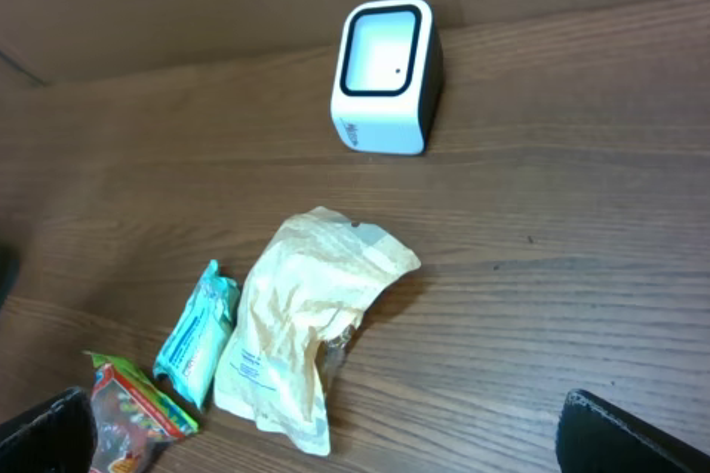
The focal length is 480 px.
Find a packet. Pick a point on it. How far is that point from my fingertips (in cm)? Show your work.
Where the fingertips would meet: at (322, 415), depth ≈ 9.5 cm
Packet: at (332, 258), depth ≈ 39.9 cm
Forward = object depth − fingertip depth = 39.9 − 9.5 = 30.4 cm
Right of the fingertips ≈ 0.8 cm
Down from the fingertips ≈ -1.9 cm
Total distance = √(forward² + right² + down²) = √(30.4² + 0.8² + (-1.9)²) = 30.5 cm
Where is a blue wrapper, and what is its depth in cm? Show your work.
Pixel: (187, 359)
Opposite edges: (176, 389), (222, 276)
Span in the image = √((222 − 176)² + (389 − 276)²) = 122 px
True span ≈ 11.5 cm
Depth = focal length × true span ÷ span in the image = 480 × 11.5 ÷ 122 = 45.2 cm
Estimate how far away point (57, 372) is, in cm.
55.7
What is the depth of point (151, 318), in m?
0.531
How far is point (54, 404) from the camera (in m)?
0.084
